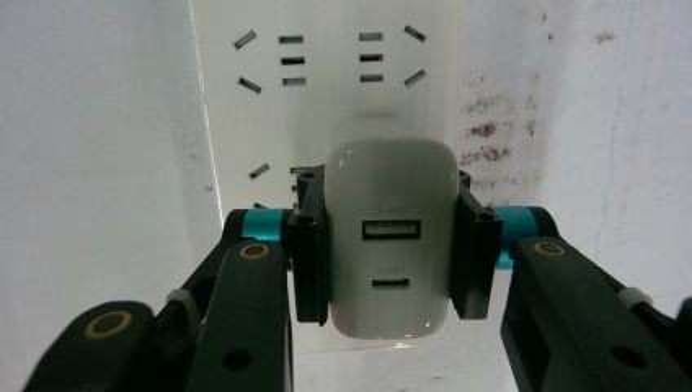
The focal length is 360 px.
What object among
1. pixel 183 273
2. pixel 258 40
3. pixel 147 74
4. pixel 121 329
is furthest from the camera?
pixel 183 273

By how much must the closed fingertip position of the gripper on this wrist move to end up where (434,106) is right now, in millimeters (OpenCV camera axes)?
(21, -36, 7)

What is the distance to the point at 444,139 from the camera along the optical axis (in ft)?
0.401

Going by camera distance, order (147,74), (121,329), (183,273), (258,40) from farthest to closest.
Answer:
(183,273) > (147,74) > (258,40) > (121,329)

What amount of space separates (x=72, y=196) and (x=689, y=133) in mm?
270

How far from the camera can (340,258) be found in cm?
9.0

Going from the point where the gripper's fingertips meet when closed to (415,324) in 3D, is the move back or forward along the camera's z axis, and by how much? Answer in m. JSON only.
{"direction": "back", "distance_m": 0.018}

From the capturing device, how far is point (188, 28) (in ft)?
0.437

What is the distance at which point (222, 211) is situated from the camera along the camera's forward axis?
4.92 inches

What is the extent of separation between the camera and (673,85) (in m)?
0.151

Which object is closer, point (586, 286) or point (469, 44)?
point (586, 286)

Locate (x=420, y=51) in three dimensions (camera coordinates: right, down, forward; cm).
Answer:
(2.4, -4.6, 11.4)

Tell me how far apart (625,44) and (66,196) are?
24.1cm

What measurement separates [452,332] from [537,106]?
4.45 inches

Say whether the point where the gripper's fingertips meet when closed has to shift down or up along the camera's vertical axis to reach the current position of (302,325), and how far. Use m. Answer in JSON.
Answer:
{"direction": "down", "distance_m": 0.040}

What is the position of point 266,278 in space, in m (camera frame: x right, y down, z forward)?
(-0.015, 0.015, 0.066)

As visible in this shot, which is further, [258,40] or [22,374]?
[22,374]

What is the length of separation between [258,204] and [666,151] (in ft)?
0.592

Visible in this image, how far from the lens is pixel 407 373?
0.597 ft

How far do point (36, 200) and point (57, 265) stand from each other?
0.030 metres

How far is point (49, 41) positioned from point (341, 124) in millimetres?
115

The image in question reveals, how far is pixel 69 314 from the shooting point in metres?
0.161

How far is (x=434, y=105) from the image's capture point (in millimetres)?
119

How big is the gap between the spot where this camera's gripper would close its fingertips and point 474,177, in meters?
0.066

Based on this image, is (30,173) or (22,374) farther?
(22,374)

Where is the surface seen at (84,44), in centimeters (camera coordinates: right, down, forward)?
(-9.9, -5.7, 13.3)

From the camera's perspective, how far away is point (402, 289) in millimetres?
92
